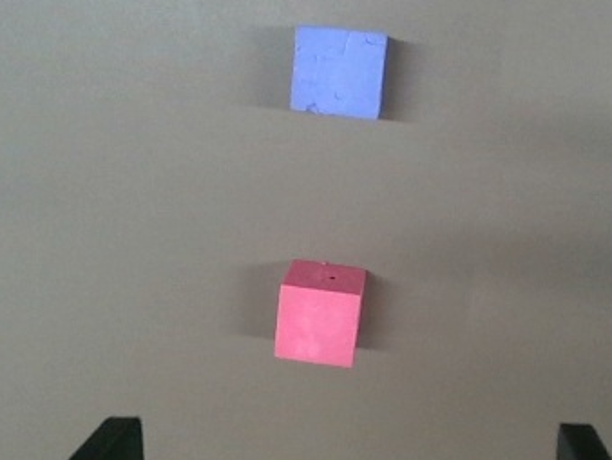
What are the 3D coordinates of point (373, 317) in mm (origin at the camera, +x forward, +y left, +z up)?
(584, -57, -72)

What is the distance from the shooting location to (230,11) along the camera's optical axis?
1.759 ft

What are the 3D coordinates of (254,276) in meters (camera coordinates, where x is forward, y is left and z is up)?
(0.590, 0.041, -0.037)

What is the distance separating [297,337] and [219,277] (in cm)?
9.6

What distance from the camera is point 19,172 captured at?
594mm

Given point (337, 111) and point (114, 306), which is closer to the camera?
point (337, 111)

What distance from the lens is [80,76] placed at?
566 millimetres

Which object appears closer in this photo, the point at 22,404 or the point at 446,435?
the point at 446,435

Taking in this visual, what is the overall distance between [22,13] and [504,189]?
1.300ft

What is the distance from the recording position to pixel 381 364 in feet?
1.95

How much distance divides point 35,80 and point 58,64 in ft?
0.08

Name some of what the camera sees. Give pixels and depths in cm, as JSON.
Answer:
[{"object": "pinkish-red cube", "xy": [319, 316], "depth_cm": 52.9}, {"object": "purple-blue cube", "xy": [343, 73], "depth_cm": 47.8}]

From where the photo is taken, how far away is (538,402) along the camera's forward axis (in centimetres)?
58.4

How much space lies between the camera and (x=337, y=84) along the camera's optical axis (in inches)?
18.92

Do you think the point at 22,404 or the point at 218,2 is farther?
the point at 22,404

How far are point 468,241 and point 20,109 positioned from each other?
37.0 centimetres

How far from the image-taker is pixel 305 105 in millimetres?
487

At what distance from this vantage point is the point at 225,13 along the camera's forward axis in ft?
1.76
